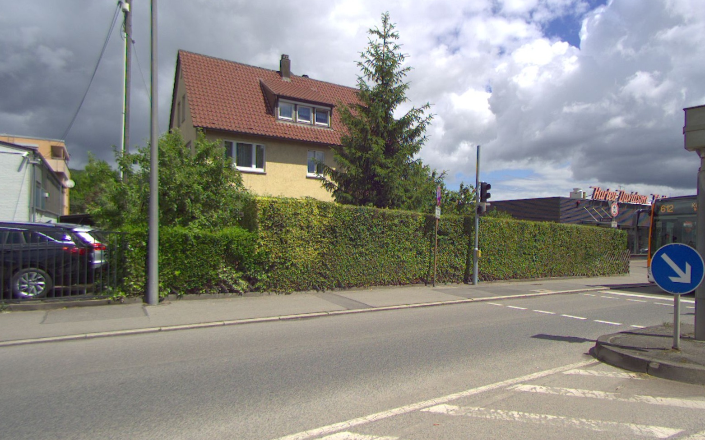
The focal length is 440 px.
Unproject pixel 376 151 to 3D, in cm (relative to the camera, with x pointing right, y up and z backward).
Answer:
(85, 230, -1551)

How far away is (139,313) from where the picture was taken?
8.01 m

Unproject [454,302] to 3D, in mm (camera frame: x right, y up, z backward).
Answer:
(2351, -1829, -10070)

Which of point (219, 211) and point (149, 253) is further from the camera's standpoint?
point (219, 211)

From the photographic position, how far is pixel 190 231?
9.59 metres

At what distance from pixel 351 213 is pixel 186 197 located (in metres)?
3.99

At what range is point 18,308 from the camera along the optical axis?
8.25 metres

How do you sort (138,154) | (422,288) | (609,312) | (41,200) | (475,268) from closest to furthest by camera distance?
(609,312) < (138,154) < (422,288) < (475,268) < (41,200)

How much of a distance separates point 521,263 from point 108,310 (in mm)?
12516

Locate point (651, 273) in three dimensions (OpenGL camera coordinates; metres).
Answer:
(3.74, -0.65, -5.29)

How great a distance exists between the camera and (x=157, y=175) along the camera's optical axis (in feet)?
31.9

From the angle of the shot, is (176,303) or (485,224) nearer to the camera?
(176,303)

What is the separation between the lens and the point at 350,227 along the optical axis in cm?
1161

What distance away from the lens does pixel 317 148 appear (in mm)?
25603

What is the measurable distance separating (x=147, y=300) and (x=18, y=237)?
2.68m

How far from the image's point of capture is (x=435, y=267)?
13.2 metres

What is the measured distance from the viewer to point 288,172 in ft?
80.7

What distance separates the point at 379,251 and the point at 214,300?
4.54m

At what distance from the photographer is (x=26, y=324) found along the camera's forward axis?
7.16m

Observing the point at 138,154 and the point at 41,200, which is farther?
the point at 41,200

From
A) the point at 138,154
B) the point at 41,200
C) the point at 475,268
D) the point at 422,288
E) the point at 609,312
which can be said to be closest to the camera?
the point at 609,312

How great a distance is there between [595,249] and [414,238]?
31.1 feet

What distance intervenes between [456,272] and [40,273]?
10390 mm
